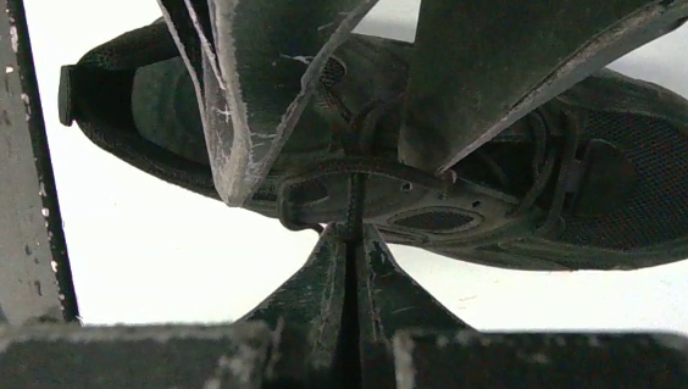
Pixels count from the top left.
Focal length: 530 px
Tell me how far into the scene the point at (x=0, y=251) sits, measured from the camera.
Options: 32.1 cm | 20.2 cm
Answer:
32.1 cm
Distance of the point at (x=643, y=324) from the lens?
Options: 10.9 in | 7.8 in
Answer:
10.9 in
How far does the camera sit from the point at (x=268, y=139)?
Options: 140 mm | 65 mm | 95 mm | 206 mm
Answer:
95 mm
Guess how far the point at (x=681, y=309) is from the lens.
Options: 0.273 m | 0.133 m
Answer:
0.273 m
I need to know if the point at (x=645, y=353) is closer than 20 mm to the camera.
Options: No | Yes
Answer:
No
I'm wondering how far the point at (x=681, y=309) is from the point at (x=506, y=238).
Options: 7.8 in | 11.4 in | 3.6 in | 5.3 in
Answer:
5.3 in
